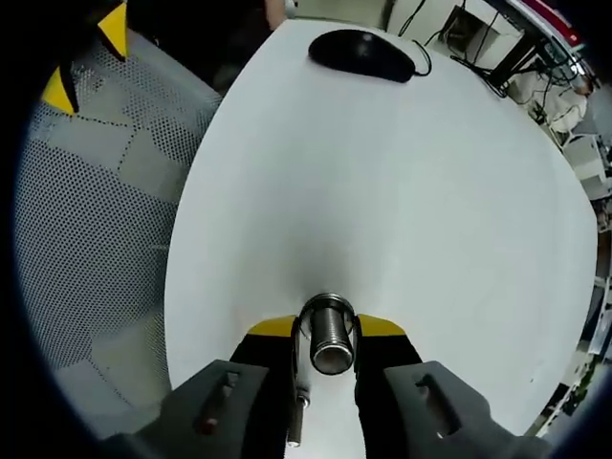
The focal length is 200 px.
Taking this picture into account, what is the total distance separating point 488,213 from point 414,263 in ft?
0.33

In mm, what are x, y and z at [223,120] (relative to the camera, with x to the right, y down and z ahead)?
(-90, -103, 157)

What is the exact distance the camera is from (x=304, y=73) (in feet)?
0.53

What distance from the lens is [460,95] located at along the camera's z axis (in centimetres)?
16.1

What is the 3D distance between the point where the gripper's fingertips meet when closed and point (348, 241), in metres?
0.05

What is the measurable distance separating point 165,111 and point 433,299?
291mm

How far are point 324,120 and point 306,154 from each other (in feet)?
0.12

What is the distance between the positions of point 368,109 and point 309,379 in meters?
0.24

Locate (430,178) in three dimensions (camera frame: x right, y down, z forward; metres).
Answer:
(0.096, -0.042, 0.149)

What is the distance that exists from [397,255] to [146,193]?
0.749ft

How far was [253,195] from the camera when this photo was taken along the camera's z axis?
0.488 ft

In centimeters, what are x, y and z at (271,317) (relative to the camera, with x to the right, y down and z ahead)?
(-3.5, 6.8, 13.9)

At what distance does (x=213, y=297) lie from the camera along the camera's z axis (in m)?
0.14

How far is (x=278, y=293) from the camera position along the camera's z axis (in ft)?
0.46

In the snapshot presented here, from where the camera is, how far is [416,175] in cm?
14.9

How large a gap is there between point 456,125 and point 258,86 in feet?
0.69

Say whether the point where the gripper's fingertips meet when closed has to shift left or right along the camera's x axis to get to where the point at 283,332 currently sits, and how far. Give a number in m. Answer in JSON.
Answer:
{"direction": "left", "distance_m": 0.027}

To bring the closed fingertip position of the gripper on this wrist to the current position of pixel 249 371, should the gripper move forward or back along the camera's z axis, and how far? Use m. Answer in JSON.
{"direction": "back", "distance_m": 0.077}

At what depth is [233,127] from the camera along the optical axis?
15.6 cm

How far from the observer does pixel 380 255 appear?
143 mm

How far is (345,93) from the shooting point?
158 millimetres

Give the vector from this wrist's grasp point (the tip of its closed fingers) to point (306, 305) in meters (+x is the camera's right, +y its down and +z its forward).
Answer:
(-0.019, -0.001, 0.006)
